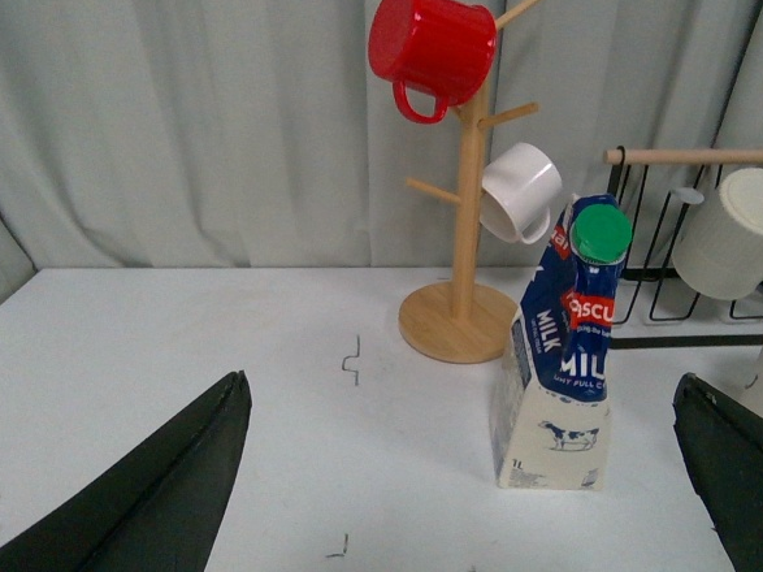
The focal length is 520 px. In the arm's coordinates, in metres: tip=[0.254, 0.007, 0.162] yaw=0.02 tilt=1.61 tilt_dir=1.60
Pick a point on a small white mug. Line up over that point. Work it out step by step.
Small white mug: at (748, 228)
Going straight down, the gripper lands: below the image
Error right in the image: about 0.260 m
Error up in the image: about 0.291 m
Image right, in the arm's axes = (cos(yaw), sin(yaw)) = (cos(0.02), sin(0.02)) = (1.000, 0.020)
Image up, in the arm's axes = (-sin(yaw), cos(yaw)) = (-0.020, 1.000)
Move = error right * image right + error up * image up = 0.260 * (1.000, 0.020) + 0.291 * (-0.020, 1.000) = (0.254, 0.296) m
Target = tip + move = (0.254, 0.007) + (0.254, 0.296) = (0.508, 0.303) m
Distance to move = sqrt(0.254^2 + 0.296^2) = 0.390 m
Lined up to begin with (within 0.02 m)? 0.390 >= 0.02, so no
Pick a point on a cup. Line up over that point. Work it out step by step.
Cup: at (523, 181)
Going straight down, the gripper lands: below the image
Error right in the image: about 0.094 m
Error up in the image: about 0.355 m
Image right, in the arm's axes = (cos(yaw), sin(yaw)) = (cos(0.02), sin(0.02)) = (1.000, 0.020)
Image up, in the arm's axes = (-sin(yaw), cos(yaw)) = (-0.020, 1.000)
Move = error right * image right + error up * image up = 0.094 * (1.000, 0.020) + 0.355 * (-0.020, 1.000) = (0.087, 0.357) m
Target = tip + move = (0.254, 0.007) + (0.087, 0.357) = (0.341, 0.364) m
Distance to move = sqrt(0.087^2 + 0.357^2) = 0.367 m
Lined up to begin with (within 0.02 m)? 0.367 >= 0.02, so no
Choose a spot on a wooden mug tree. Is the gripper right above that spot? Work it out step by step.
Wooden mug tree: at (455, 321)
Going straight down, the gripper lands: below the image
Error right in the image: about 0.044 m
Error up in the image: about 0.349 m
Image right, in the arm's axes = (cos(yaw), sin(yaw)) = (cos(0.02), sin(0.02)) = (1.000, 0.020)
Image up, in the arm's axes = (-sin(yaw), cos(yaw)) = (-0.020, 1.000)
Move = error right * image right + error up * image up = 0.044 * (1.000, 0.020) + 0.349 * (-0.020, 1.000) = (0.037, 0.350) m
Target = tip + move = (0.254, 0.007) + (0.037, 0.350) = (0.291, 0.357) m
Distance to move = sqrt(0.037^2 + 0.350^2) = 0.352 m
Lined up (within 0.02 m)? 0.352 >= 0.02, so no
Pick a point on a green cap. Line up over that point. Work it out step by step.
Green cap: at (601, 237)
Going straight down, the gripper lands: below the image
Error right in the image: about 0.093 m
Error up in the image: about 0.165 m
Image right, in the arm's axes = (cos(yaw), sin(yaw)) = (cos(0.02), sin(0.02)) = (1.000, 0.020)
Image up, in the arm's axes = (-sin(yaw), cos(yaw)) = (-0.020, 1.000)
Move = error right * image right + error up * image up = 0.093 * (1.000, 0.020) + 0.165 * (-0.020, 1.000) = (0.090, 0.167) m
Target = tip + move = (0.254, 0.007) + (0.090, 0.167) = (0.344, 0.174) m
Distance to move = sqrt(0.090^2 + 0.167^2) = 0.190 m
Lined up to begin with (within 0.02 m)? 0.190 >= 0.02, so no
